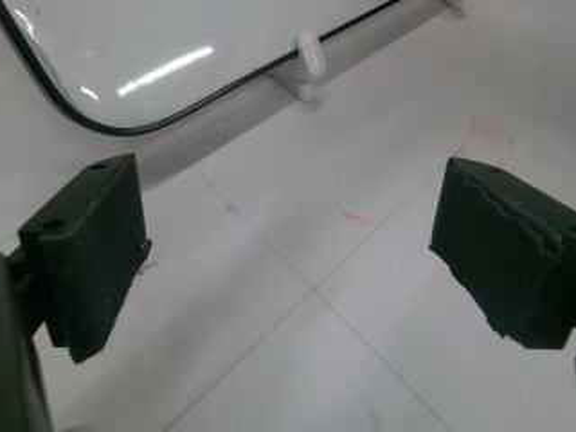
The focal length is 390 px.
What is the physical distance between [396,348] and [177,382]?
0.276 ft

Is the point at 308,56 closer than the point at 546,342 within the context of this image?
No

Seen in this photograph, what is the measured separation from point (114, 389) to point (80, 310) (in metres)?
0.068

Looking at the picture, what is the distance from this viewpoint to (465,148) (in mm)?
222

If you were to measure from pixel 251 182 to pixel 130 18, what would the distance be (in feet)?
0.265

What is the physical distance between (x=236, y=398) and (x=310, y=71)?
0.150m

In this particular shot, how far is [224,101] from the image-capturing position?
0.203 m

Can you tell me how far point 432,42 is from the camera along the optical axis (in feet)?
0.889

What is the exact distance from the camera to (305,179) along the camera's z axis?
7.40 inches

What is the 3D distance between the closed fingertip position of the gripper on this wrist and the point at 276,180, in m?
0.077

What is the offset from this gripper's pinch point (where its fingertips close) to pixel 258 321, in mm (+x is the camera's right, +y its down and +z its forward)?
(-10, 45, 41)

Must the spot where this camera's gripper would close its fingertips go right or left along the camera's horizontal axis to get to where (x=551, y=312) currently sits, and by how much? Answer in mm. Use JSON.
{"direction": "right", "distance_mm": 51}

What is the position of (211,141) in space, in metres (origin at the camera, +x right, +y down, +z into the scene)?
(-0.037, -0.036, 0.188)

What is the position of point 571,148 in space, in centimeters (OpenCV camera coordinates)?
(16.9, -4.1, 24.2)

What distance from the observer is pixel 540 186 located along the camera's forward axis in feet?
0.719

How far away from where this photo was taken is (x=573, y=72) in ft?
0.938

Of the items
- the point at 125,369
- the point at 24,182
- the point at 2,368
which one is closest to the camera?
the point at 2,368

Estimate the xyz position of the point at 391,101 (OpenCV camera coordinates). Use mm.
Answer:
(60, -66, 230)

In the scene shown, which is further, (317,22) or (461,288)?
(317,22)

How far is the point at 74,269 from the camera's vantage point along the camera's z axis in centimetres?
7.1

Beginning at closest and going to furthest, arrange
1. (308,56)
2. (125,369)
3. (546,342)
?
1. (546,342)
2. (125,369)
3. (308,56)

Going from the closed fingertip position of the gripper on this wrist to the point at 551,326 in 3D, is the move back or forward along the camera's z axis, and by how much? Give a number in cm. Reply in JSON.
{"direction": "back", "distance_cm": 3.1}

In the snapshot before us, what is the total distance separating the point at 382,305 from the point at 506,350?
2.13 inches

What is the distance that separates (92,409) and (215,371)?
0.041 meters

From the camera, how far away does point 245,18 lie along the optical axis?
170 mm

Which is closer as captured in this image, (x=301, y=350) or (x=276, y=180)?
(x=301, y=350)

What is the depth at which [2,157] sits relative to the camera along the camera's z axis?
0.161 m
